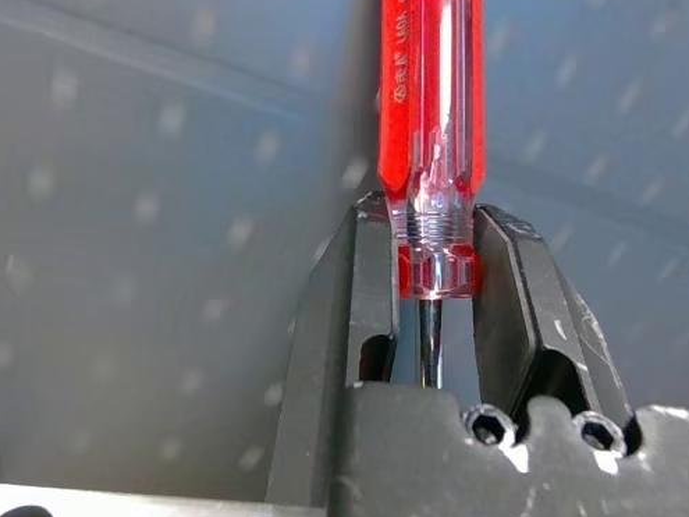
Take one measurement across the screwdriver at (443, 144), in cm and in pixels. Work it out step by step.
Actual span: about 2.3 cm
Edges: (379, 144), (483, 144)
Span in pixels = 483 - 379 = 104 px
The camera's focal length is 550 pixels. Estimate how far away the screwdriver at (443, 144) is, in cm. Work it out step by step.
Distance from the camera = focal length * actual span / span in pixels = 550 * 2.3 / 104 = 12.2 cm
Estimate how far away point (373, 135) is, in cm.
15.5
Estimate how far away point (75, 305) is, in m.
0.147
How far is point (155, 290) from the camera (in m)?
0.151
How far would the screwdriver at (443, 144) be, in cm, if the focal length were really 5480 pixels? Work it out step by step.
Distance from the camera = focal length * actual span / span in pixels = 5480 * 2.3 / 104 = 121.2 cm
